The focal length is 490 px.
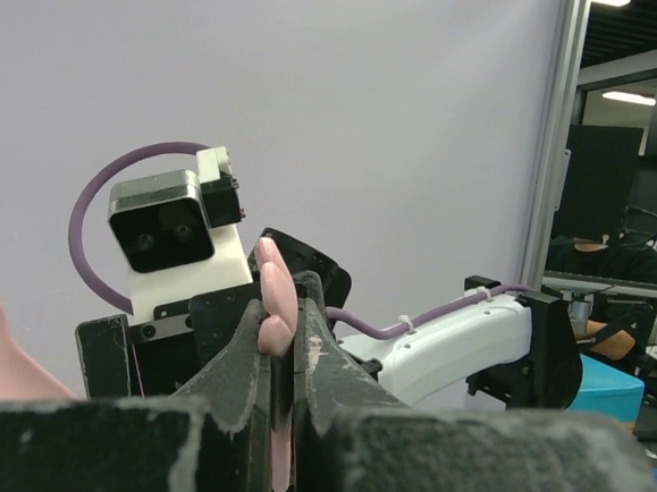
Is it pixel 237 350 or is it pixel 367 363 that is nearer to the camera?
pixel 237 350

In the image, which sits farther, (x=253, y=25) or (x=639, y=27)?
(x=639, y=27)

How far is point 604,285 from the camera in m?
0.957

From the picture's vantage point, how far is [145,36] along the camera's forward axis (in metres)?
0.629

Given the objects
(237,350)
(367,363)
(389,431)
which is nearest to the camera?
(389,431)

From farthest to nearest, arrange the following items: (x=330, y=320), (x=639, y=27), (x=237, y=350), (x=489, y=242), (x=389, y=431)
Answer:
1. (x=639, y=27)
2. (x=489, y=242)
3. (x=330, y=320)
4. (x=237, y=350)
5. (x=389, y=431)

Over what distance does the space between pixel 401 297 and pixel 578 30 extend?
0.479 m

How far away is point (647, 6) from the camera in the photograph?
3.480 meters

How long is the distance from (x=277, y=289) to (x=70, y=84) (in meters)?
0.636

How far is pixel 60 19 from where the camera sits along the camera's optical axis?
1.971 ft

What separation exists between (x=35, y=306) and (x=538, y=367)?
24.71 inches

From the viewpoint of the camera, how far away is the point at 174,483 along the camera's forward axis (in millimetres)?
31

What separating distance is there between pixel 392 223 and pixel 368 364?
42.1 cm

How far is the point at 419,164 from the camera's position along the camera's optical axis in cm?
75.1

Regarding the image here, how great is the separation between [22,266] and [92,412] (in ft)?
2.386

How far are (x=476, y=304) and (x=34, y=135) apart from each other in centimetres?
58.0

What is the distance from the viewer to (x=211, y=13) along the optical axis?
2.113 feet

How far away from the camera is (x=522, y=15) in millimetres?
752

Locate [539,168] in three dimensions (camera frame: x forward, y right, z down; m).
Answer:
(0.786, 0.326, -0.121)

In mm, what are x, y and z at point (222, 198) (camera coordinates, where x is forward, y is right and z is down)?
(223, -49, -22)

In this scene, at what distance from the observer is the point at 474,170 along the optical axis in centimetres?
77.5

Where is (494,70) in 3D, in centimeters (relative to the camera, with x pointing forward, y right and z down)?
(75.5, 24.8, -26.4)

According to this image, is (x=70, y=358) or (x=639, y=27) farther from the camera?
(x=639, y=27)
